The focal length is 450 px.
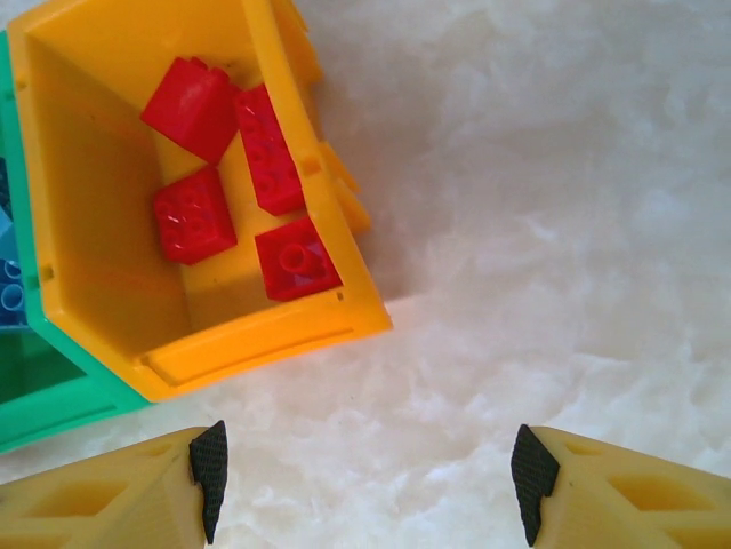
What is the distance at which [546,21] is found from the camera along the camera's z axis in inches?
8.53

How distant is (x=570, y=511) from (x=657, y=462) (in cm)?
1.7

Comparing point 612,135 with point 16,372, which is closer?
point 612,135

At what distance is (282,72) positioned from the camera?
0.161 m

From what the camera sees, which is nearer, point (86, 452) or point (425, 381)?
point (425, 381)

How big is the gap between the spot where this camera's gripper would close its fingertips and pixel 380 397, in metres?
0.123

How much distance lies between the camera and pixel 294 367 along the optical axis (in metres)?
0.228

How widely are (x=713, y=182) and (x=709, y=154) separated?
0.012 meters

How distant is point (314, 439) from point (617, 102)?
21.3 centimetres

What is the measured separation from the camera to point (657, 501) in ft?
0.229

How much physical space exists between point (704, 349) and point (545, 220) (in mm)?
82

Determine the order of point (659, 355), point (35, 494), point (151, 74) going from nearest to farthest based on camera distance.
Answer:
point (35, 494) → point (659, 355) → point (151, 74)

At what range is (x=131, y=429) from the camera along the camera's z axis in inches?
9.82

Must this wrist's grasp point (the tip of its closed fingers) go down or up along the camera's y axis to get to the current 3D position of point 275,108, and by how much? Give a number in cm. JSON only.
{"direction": "up", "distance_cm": 9.6}

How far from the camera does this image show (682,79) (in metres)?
0.197

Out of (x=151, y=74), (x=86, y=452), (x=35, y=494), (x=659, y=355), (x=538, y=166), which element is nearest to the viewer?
(x=35, y=494)

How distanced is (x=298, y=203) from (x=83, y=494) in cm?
17.5

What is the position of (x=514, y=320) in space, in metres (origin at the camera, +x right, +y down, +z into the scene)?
(0.067, 0.019, 0.203)

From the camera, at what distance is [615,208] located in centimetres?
19.8

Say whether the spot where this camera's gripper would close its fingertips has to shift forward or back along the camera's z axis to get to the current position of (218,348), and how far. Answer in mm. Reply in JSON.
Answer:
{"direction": "forward", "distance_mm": 100}

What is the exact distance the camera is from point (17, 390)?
0.263 m

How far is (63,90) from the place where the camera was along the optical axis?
20.5 centimetres

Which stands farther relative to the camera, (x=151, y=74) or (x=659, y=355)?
(x=151, y=74)

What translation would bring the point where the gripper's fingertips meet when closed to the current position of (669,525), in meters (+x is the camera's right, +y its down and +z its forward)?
(0.038, -0.004, -0.037)

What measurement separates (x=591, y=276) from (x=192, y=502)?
180mm

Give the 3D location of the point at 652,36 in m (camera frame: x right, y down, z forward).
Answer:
(0.131, -0.111, 0.203)

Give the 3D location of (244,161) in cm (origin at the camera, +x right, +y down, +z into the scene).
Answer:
(-6.7, -6.5, 24.9)
